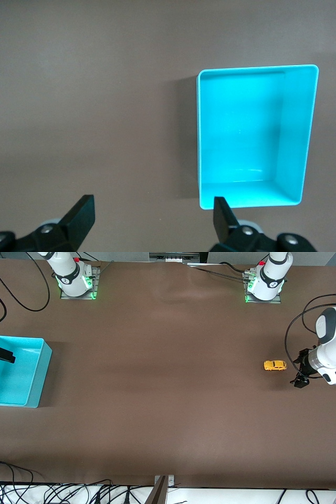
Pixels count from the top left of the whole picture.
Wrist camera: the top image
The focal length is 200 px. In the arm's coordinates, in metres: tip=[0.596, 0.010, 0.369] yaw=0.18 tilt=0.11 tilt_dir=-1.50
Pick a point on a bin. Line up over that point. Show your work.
Bin: pixel (294, 136)
Going straight down, the gripper lands at: (164, 117)
Error right in the image ≈ 0.306 m
Error up in the image ≈ -0.037 m
Image right, in the arm's axes = (cos(yaw), sin(yaw)) = (cos(0.18), sin(0.18)) = (0.984, 0.179)
Image up, in the arm's axes = (-sin(yaw), cos(yaw)) = (-0.179, 0.984)
Move = error right · image right + error up · image up = 0.306 · (0.984, 0.179) + (-0.037) · (-0.179, 0.984) = (0.308, 0.018) m
Target = tip + move = (0.596, 0.010) + (0.308, 0.018) = (0.904, 0.028) m
Length of the move = √(0.308² + 0.018²) = 0.309 m
Lined up before moving (within 0.02 m)? 0.309 ≥ 0.02, so no
